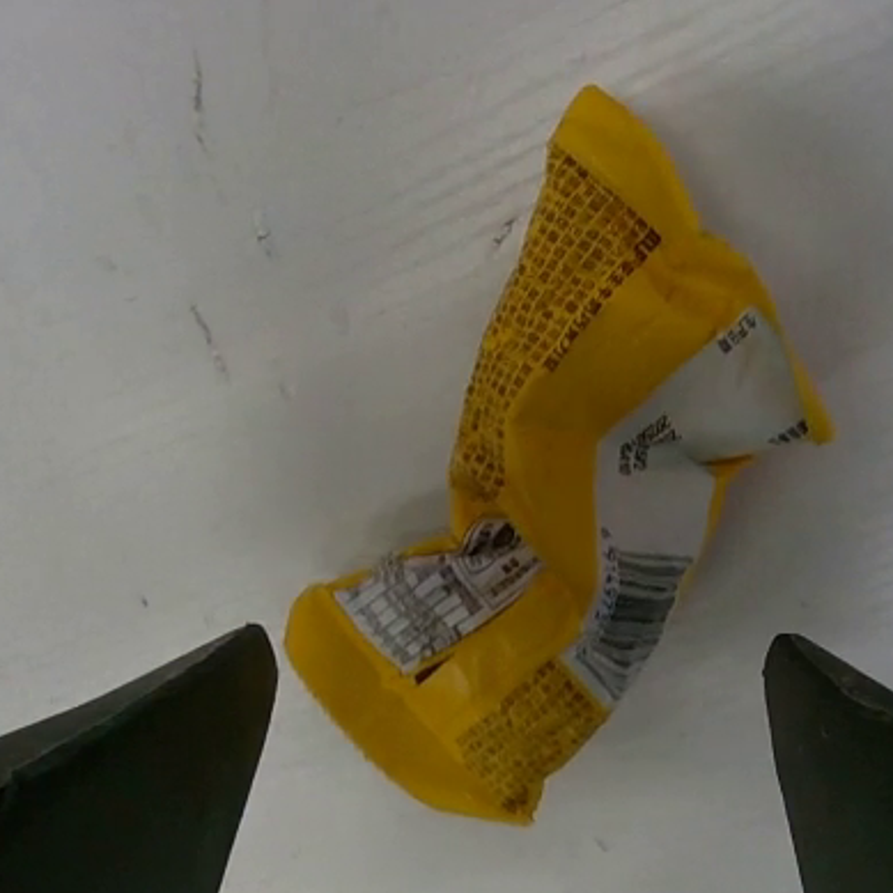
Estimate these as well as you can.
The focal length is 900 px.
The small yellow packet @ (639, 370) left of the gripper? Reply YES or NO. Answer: NO.
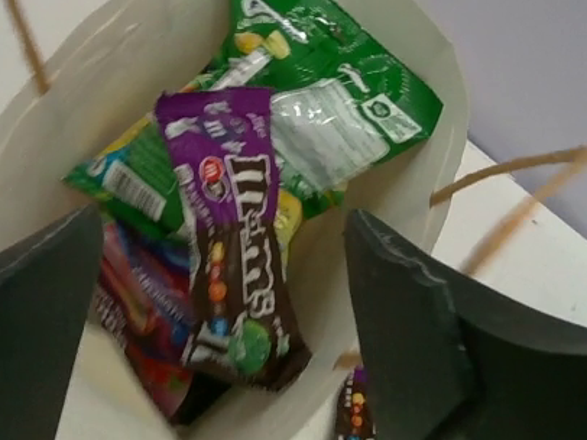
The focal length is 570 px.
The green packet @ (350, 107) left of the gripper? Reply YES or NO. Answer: NO.
